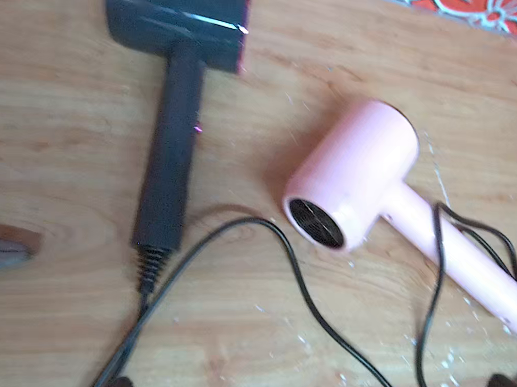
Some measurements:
true length of the handle @ x=169, y=159: 159 mm
the handle @ x=169, y=159 z-depth: 256 mm
d(the handle @ x=169, y=159, the pink hair dryer @ x=348, y=187): 133 mm
depth of the pink hair dryer: 251 mm
